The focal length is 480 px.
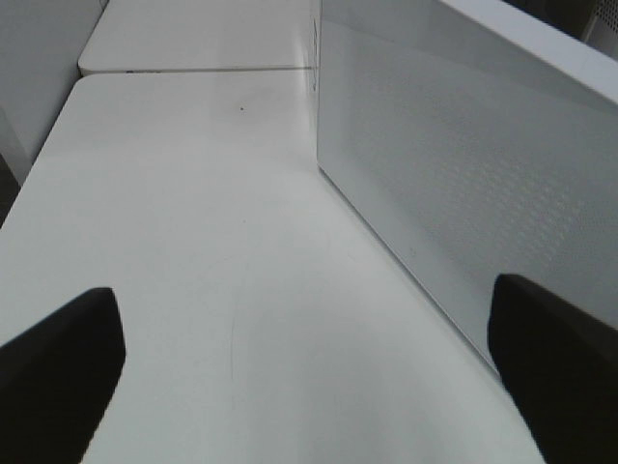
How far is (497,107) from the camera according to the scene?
0.30m

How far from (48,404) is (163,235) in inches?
16.98

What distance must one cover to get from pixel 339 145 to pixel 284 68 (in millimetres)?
288

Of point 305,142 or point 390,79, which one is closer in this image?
point 390,79

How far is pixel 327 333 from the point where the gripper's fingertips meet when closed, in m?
0.32

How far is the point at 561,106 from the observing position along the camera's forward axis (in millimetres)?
260

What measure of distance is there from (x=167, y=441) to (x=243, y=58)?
577 millimetres

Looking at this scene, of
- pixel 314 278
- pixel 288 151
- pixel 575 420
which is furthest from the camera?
pixel 288 151

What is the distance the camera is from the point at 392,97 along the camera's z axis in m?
0.40

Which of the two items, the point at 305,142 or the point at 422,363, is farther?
the point at 305,142

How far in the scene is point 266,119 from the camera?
0.65 meters

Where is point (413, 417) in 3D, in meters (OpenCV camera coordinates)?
(0.084, 0.163, 0.380)

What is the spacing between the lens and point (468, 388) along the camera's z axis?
0.40 metres

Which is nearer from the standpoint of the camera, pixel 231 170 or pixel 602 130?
pixel 602 130

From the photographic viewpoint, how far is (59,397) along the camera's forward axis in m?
0.09

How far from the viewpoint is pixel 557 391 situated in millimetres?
95

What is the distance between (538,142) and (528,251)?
3.06 inches

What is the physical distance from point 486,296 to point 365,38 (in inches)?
9.11

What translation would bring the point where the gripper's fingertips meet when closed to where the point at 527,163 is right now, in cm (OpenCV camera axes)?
(13.6, -6.1, 17.4)

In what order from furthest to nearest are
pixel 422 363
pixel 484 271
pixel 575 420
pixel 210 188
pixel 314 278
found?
pixel 210 188
pixel 314 278
pixel 422 363
pixel 484 271
pixel 575 420

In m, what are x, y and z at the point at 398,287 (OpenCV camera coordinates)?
(0.089, 0.075, 0.464)

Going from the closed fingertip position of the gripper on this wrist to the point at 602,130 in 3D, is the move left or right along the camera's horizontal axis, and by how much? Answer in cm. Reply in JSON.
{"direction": "right", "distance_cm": 14.9}

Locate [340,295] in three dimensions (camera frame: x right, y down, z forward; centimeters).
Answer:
(3.2, 8.1, 45.8)

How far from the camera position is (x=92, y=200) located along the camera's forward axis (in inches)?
21.44

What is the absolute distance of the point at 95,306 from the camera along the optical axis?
10.7 cm

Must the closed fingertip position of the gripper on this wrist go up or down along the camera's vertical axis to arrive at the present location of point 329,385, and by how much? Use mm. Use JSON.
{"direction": "down", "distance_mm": 113}
